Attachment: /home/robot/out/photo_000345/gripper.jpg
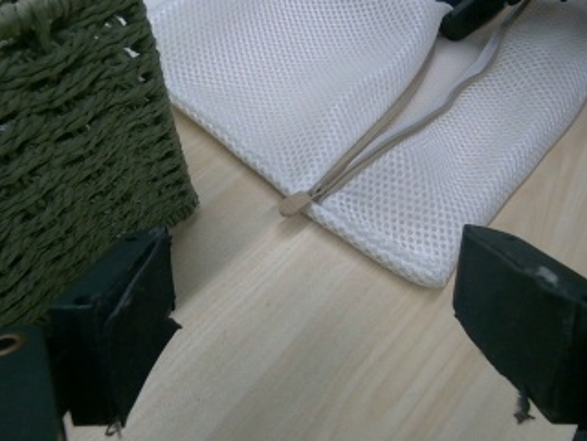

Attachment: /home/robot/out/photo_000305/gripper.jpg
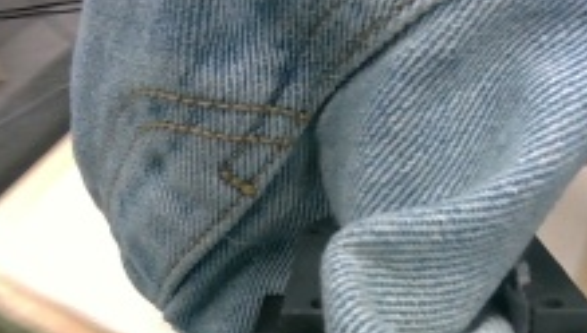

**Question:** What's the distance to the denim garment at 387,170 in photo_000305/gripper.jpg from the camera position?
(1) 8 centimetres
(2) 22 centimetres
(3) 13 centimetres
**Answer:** (1)

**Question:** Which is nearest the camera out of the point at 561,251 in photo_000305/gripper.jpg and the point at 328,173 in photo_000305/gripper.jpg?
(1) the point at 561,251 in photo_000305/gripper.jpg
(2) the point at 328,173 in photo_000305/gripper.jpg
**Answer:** (2)

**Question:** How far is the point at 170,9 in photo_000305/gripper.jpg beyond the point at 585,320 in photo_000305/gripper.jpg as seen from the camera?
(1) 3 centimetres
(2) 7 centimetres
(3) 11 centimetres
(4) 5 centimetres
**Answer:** (4)

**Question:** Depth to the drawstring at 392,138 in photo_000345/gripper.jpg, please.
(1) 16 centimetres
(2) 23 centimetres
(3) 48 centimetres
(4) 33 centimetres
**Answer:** (2)

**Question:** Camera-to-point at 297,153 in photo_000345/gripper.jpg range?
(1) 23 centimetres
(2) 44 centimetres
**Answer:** (1)

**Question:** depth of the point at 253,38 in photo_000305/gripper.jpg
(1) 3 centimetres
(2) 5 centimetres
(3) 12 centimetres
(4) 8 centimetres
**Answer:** (3)

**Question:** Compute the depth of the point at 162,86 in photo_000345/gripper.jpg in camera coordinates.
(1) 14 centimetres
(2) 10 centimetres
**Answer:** (1)

